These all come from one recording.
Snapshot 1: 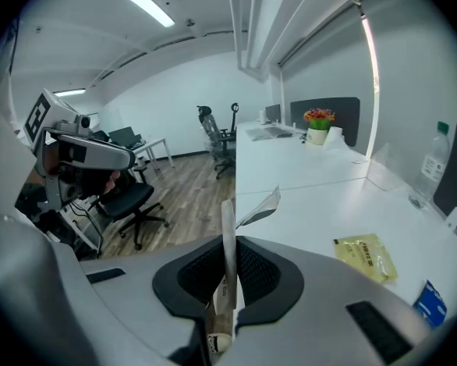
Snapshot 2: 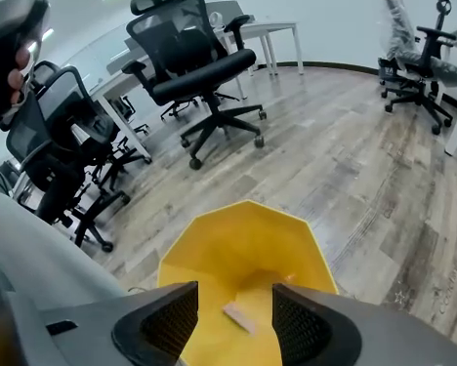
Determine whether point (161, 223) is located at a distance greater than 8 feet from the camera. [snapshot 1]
no
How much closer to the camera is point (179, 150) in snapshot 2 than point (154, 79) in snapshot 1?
3.3 feet
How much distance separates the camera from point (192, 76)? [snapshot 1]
about 7.3 feet
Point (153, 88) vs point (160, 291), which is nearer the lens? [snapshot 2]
point (160, 291)
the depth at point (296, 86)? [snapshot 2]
about 4.8 feet
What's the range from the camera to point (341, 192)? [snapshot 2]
about 1.5 feet
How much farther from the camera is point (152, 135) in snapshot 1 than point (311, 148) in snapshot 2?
7.7 feet
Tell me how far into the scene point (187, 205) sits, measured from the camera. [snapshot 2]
about 2.3 feet
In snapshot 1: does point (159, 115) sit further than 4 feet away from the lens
yes
